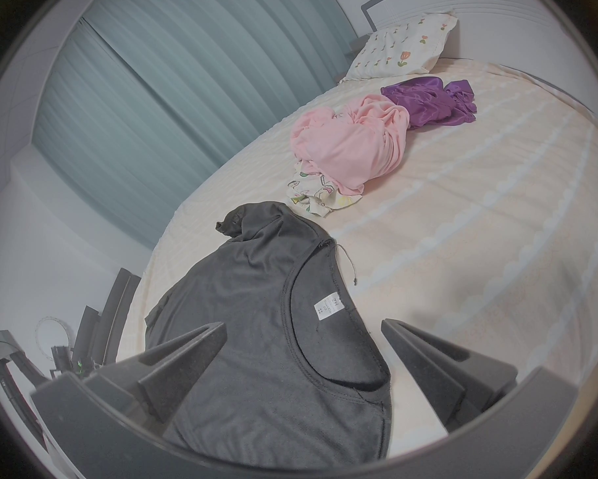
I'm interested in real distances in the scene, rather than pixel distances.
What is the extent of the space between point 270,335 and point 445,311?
0.192 m

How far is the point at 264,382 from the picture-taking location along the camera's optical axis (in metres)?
0.162

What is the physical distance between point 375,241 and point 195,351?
0.645ft

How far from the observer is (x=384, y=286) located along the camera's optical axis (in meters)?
0.160

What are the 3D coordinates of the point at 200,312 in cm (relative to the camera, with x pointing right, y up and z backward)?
(-19.7, -14.6, -29.4)

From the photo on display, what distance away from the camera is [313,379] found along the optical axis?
0.463 feet

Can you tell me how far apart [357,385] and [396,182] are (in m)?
0.253

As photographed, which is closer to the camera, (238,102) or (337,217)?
(337,217)

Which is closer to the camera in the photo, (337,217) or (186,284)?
(337,217)

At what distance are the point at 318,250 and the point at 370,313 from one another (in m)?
0.103

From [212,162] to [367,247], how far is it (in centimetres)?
165.2

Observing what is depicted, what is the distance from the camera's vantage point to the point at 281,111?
47.13 inches

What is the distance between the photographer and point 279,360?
0.559 ft

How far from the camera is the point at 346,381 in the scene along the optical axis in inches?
4.93

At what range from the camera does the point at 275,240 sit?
10.83 inches

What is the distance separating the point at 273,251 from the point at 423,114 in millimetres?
368

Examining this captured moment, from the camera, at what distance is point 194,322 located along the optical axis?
28.7 centimetres

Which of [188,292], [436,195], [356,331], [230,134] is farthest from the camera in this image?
[230,134]

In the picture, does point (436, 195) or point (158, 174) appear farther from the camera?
point (158, 174)

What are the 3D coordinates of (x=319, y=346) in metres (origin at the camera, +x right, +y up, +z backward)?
(0.021, -0.111, -0.160)

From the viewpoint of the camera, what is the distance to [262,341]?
197 mm

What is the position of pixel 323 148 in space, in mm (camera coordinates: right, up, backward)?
(36, 132, -229)

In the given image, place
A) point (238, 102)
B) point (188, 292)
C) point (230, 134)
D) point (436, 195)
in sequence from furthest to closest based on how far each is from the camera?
point (230, 134) → point (238, 102) → point (188, 292) → point (436, 195)
